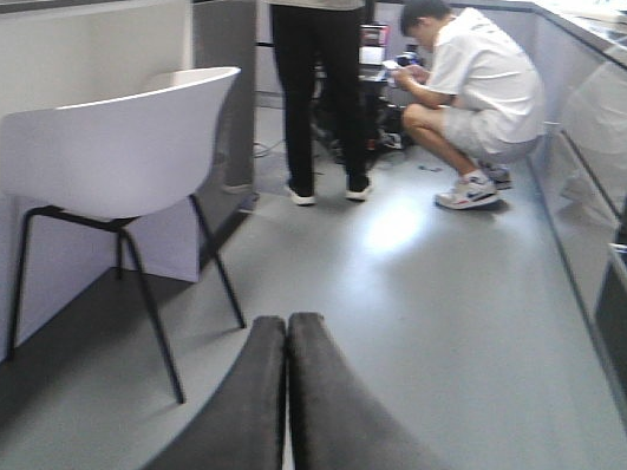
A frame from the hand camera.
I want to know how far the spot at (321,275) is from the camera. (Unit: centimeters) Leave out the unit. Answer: 199.1
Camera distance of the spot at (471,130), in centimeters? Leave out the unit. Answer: 228.8
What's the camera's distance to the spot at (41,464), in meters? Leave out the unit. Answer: 1.259
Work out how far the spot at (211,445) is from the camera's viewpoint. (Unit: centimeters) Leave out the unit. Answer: 7.3
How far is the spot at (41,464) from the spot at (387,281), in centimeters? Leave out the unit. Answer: 114.2
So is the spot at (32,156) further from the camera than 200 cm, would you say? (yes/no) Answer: no
